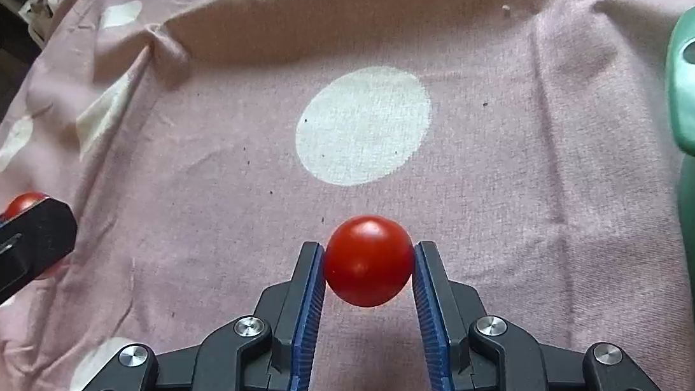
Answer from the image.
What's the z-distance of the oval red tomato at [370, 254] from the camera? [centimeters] Roughly 10.7 centimeters
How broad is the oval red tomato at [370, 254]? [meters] Roughly 0.026 meters
